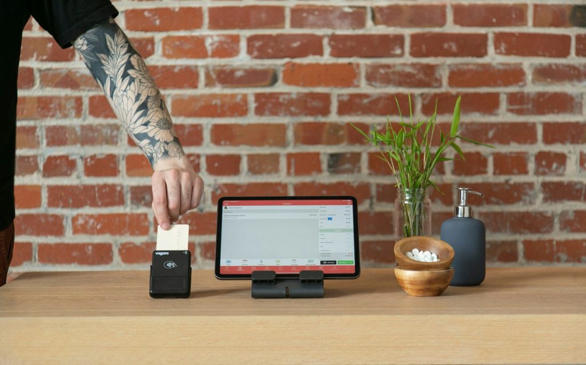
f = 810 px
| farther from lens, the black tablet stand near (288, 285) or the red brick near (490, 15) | red brick |
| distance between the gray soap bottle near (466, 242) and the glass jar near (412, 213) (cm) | 13 |
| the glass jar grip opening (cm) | 7 |
